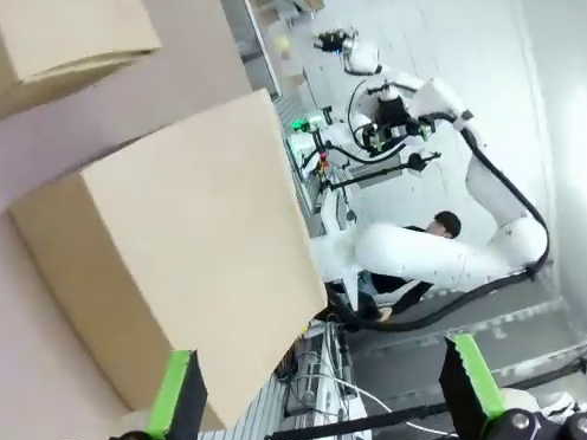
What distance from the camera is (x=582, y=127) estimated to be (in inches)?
97.90

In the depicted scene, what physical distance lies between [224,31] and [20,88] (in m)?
0.813

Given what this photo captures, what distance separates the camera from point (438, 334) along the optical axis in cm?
339.9

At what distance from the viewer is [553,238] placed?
3.277 metres

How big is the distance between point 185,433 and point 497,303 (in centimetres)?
384.2

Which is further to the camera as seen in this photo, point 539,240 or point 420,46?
point 420,46

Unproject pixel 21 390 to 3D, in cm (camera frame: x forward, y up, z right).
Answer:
(24.4, -11.8, -19.4)

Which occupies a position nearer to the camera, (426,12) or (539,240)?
(539,240)

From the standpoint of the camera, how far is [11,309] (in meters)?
0.259

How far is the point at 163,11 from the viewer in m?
0.647

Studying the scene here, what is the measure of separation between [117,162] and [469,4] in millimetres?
3272

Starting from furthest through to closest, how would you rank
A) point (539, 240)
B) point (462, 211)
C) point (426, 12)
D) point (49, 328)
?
point (462, 211)
point (426, 12)
point (539, 240)
point (49, 328)

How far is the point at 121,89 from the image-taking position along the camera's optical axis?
481 mm

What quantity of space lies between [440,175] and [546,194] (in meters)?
0.946

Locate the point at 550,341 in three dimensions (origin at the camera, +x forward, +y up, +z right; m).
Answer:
(2.792, -0.911, 1.979)

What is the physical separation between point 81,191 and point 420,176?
3.286m

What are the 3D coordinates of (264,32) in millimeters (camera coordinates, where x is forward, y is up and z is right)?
(1754, 820, -128)

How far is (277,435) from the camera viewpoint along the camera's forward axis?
689 mm

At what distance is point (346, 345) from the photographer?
1.393m

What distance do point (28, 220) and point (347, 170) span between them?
238.5cm

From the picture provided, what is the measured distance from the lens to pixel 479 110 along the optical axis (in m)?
3.035

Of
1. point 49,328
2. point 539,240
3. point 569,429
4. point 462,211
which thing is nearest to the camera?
point 569,429

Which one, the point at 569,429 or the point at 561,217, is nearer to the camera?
the point at 569,429
